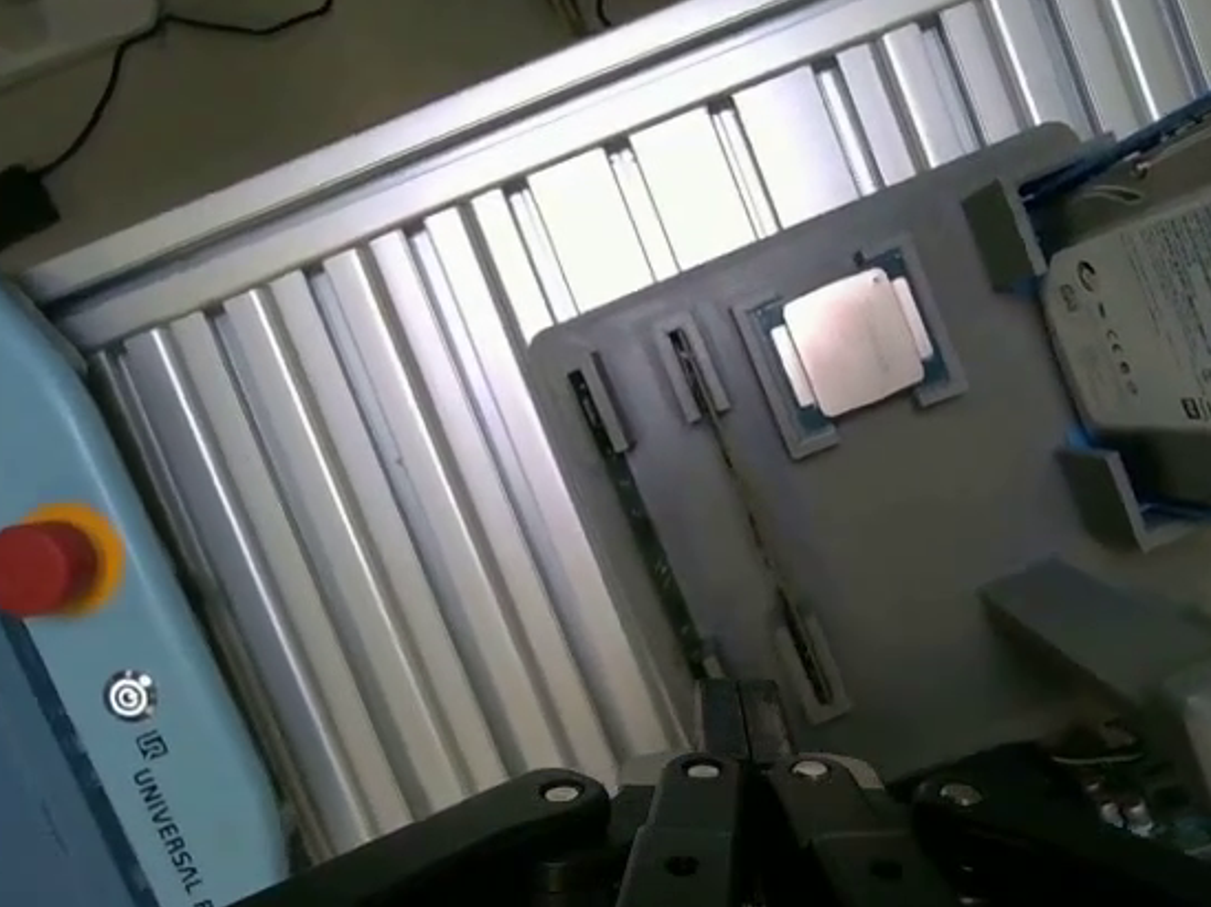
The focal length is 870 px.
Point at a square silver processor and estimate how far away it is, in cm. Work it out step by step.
Location: (852, 343)
Opposite edges: (786, 371), (918, 315)
Apparent size = sqrt((918 - 786)^2 + (371 - 315)^2) = 143 px
Actual size: about 4.9 cm
Distance from the camera = focal length * actual size / apparent size = 870 * 4.9 / 143 = 29.8 cm
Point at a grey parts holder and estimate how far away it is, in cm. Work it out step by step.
Location: (925, 499)
Opposite edges: (620, 605), (1073, 413)
Apparent size = sqrt((1073 - 620)^2 + (605 - 413)^2) = 492 px
Actual size: about 17.6 cm
Distance from the camera = focal length * actual size / apparent size = 870 * 17.6 / 492 = 31.1 cm
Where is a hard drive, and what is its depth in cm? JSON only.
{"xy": [1209, 287], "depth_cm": 20.8}
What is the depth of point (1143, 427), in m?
0.262
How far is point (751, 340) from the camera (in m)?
0.296
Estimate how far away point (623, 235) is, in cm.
31.5
